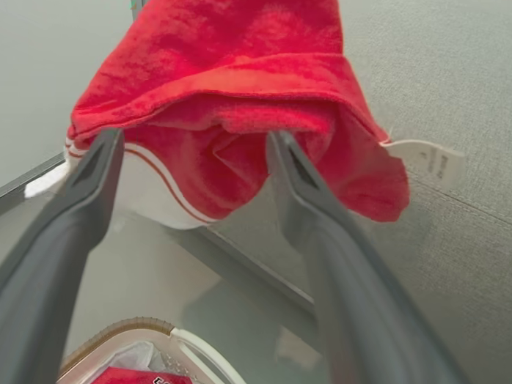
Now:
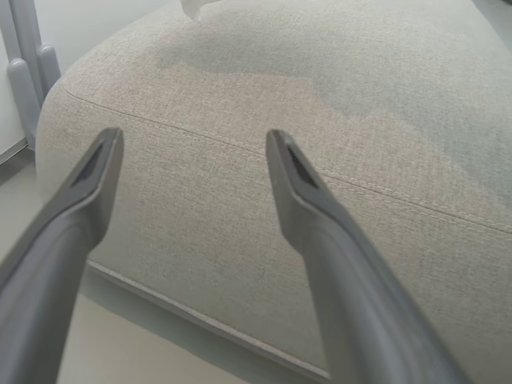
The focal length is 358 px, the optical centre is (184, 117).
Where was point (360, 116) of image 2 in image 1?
[408, 117]
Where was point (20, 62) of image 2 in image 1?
hidden
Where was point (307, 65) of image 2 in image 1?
[374, 71]
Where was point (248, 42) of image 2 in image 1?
hidden
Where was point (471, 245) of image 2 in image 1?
[479, 230]
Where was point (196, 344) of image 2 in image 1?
[250, 292]
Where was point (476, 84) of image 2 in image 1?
out of view
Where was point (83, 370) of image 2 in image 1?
[160, 288]
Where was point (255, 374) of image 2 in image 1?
[296, 327]
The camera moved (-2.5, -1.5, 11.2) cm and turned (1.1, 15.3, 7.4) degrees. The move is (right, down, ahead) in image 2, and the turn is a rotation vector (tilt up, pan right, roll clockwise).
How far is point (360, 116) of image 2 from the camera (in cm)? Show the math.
In image 1: (408, 117)
Lens distortion: small
With the camera's turn undone = (408, 117) rotated by (-1.1, -15.3, -7.4) degrees = (291, 104)
Shift in x = 291 - 360 = -69 px
Pixels from centre = 291 - 184 = 107 px
Depth = (focal length * move right - pixels from centre * move ahead) / shift = (358 * (-2.5) - 107 * 11.2) / (-69) = (-895 - 1198.4) / (-69) = -2093.4 / (-69) = 30.3 cm
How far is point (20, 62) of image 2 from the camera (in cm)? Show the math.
In image 1: hidden, so can't triangulate
Estimated depth ~ 63.3 cm
